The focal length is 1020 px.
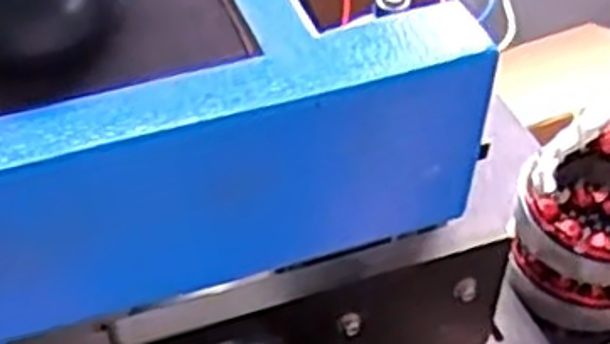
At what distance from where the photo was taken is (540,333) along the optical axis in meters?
0.576

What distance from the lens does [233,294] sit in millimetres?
453

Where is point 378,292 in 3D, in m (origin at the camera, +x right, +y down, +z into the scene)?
(0.034, 0.057, 0.485)

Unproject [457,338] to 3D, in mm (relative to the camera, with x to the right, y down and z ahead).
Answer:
(78, 85, 527)

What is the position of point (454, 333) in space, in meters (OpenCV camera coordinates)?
(0.076, 0.082, 0.524)

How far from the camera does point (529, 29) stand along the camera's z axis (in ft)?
4.893

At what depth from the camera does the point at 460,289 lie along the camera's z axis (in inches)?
19.42

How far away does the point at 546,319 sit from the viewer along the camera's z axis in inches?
23.72

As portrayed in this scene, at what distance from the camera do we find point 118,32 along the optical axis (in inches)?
7.86

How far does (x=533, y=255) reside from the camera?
0.583m

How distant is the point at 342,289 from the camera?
1.546 ft

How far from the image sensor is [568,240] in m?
0.560
